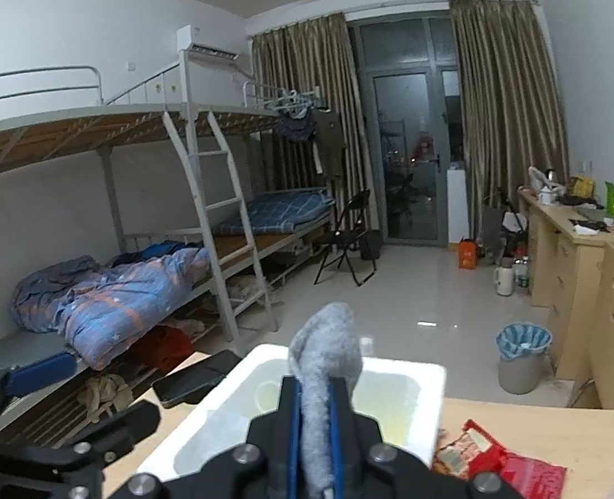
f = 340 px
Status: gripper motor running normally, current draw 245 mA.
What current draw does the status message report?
The reported current draw is 245 mA.
Are the camera and the red snack packet located at (x=512, y=468) more than 0.1 m apart? Format: JSON
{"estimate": true}
Find the distance between pixel (x=373, y=74) and the camera. Measure in meters. Roughly is fine. Format: JSON
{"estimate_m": 3.4}
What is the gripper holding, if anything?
A grey, soft piece of fabric.
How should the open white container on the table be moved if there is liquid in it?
Keep it level and move slowly.
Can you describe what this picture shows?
A dorm-style room with metal bunk beds, long curtains and a desk is seen behind a gripper holding grey fabric over a white container on a table.
Please determine how far apart the red snack packet located at (x=512, y=468) and the grey sock located at (x=325, y=359) are. Measure in meters. Roughly is fine. Format: JSON
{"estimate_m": 0.3}
